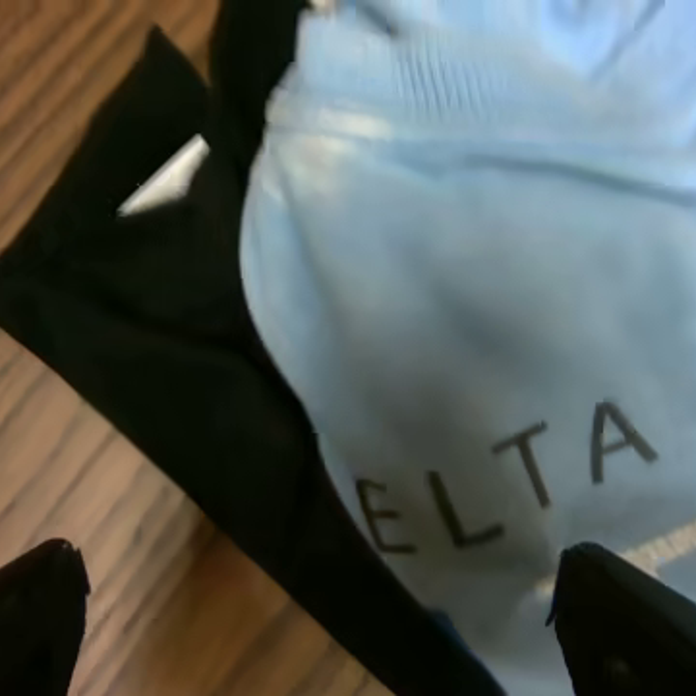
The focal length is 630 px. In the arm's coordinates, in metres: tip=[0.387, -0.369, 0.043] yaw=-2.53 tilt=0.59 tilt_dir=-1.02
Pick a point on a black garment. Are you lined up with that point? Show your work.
Black garment: pixel (151, 329)
Going straight down, the gripper lands at: (311, 535)
Offset right in the picture ≈ -0.037 m
Offset up in the picture ≈ 0.046 m
Picture right, in the arm's axes = (cos(yaw), sin(yaw)) = (cos(-2.53), sin(-2.53)) = (-0.819, -0.574)
Picture up, in the arm's axes = (-sin(yaw), cos(yaw)) = (0.574, -0.819)
Move = offset right × picture right + offset up × picture up = -0.037 × (-0.819, -0.574) + 0.046 × (0.574, -0.819) = (0.057, -0.016) m
New position = tip + move = (0.387, -0.369) + (0.057, -0.016) = (0.444, -0.385) m
Length of the move = √(0.057² + (-0.016)²) = 0.059 m
Lined up (within 0.02 m)? 0.059 ≥ 0.02, so no
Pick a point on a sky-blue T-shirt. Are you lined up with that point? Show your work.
Sky-blue T-shirt: pixel (538, 290)
Going straight down, the gripper lands at: (311, 535)
Offset right in the picture ≈ 0.041 m
Offset up in the picture ≈ 0.048 m
Picture right, in the arm's axes = (cos(yaw), sin(yaw)) = (cos(-2.53), sin(-2.53)) = (-0.819, -0.574)
Picture up, in the arm's axes = (-sin(yaw), cos(yaw)) = (0.574, -0.819)
Move = offset right × picture right + offset up × picture up = 0.041 × (-0.819, -0.574) + 0.048 × (0.574, -0.819) = (-0.006, -0.063) m
New position = tip + move = (0.387, -0.369) + (-0.006, -0.063) = (0.381, -0.432) m
Length of the move = √((-0.006)² + (-0.063)²) = 0.063 m
Lined up (within 0.02 m)? 0.063 ≥ 0.02, so no
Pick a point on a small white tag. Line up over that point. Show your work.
Small white tag: pixel (165, 178)
Going straight down, the gripper lands at: (311, 535)
Offset right in the picture ≈ -0.036 m
Offset up in the picture ≈ 0.083 m
Picture right, in the arm's axes = (cos(yaw), sin(yaw)) = (cos(-2.53), sin(-2.53)) = (-0.819, -0.574)
Picture up, in the arm's axes = (-sin(yaw), cos(yaw)) = (0.574, -0.819)
Move = offset right × picture right + offset up × picture up = -0.036 × (-0.819, -0.574) + 0.083 × (0.574, -0.819) = (0.077, -0.047) m
New position = tip + move = (0.387, -0.369) + (0.077, -0.047) = (0.464, -0.416) m
Length of the move = √(0.077² + (-0.047)²) = 0.090 m
Lined up already (within 0.02 m)? 0.090 ≥ 0.02, so no
